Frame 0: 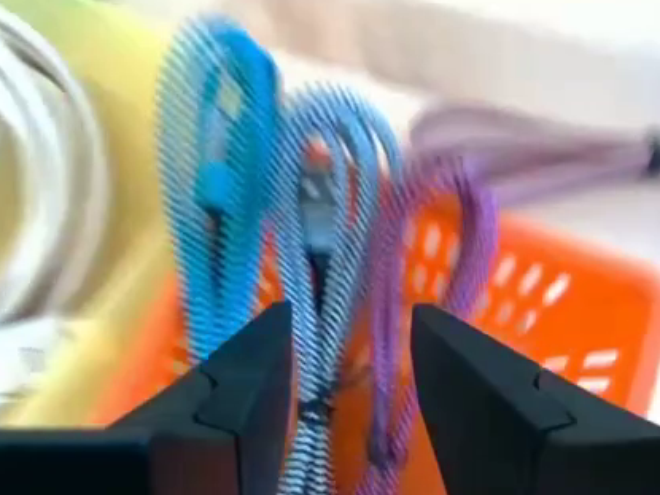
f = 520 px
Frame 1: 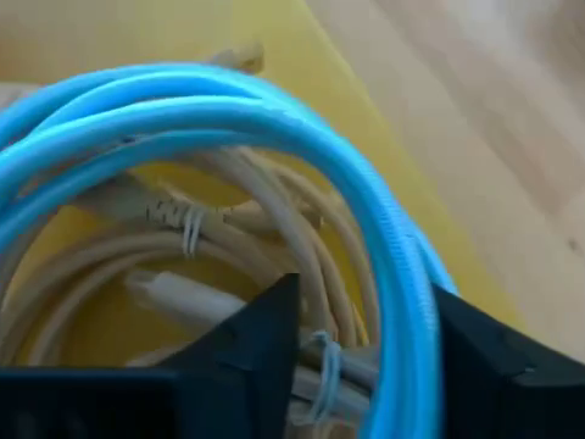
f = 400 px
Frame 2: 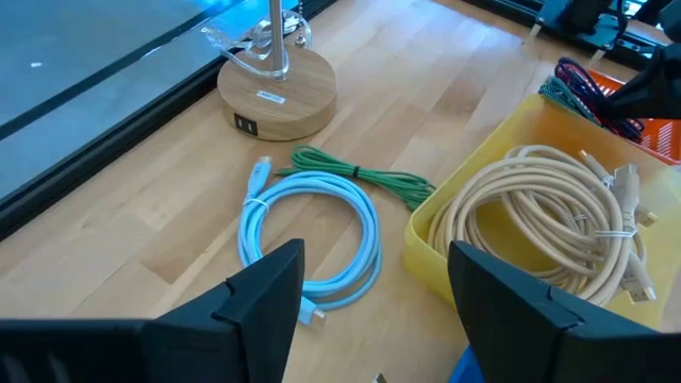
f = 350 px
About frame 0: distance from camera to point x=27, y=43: 16.8 centimetres.
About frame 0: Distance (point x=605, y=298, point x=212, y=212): 9.7 centimetres.
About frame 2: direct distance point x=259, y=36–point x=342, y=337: 32.7 centimetres.
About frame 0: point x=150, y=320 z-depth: 14.1 centimetres.
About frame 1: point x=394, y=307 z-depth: 7.9 centimetres.
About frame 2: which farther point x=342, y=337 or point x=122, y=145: Point x=122, y=145.
